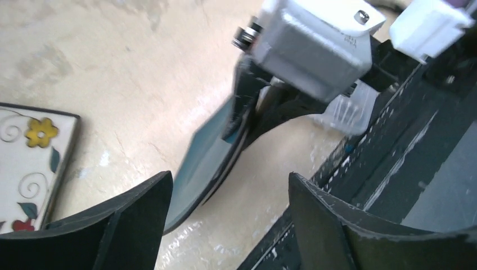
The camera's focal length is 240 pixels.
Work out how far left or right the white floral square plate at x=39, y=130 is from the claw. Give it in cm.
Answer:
29.6 to the left
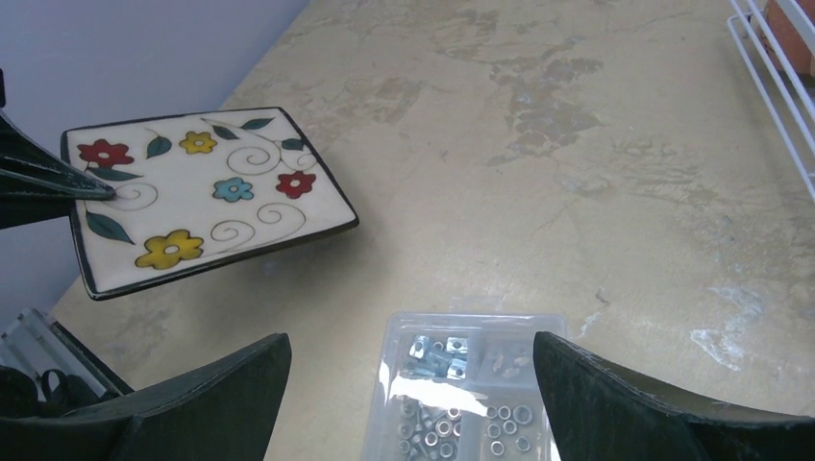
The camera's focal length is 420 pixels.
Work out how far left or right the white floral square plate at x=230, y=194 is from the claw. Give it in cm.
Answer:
16.4 to the left
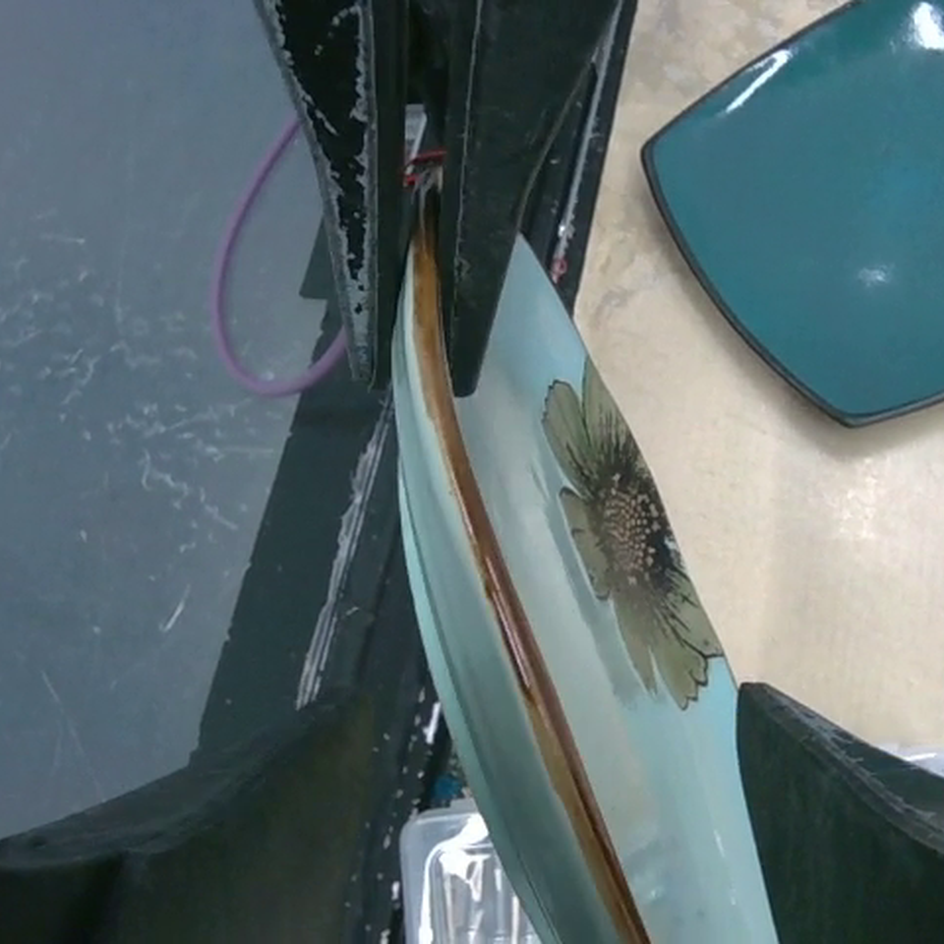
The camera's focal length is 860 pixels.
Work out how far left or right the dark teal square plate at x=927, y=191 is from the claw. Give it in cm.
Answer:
16.1 to the right
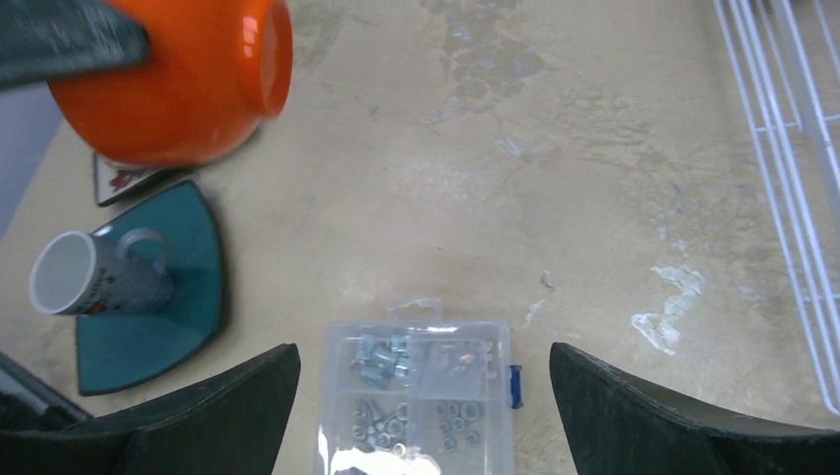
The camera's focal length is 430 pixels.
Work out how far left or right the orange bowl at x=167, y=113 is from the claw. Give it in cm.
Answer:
8.7 to the left
